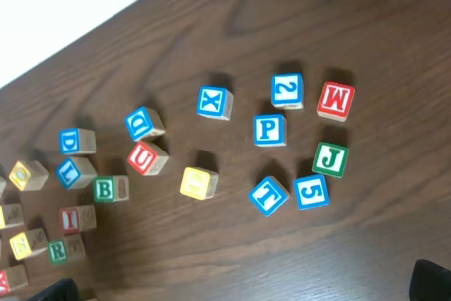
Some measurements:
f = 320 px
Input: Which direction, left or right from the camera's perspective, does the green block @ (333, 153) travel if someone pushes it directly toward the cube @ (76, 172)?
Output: Left.
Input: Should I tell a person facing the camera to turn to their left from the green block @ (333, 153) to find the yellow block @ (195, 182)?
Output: No.
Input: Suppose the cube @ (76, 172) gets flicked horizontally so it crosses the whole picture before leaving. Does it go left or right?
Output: Right.
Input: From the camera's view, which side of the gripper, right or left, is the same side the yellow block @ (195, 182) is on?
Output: Left.
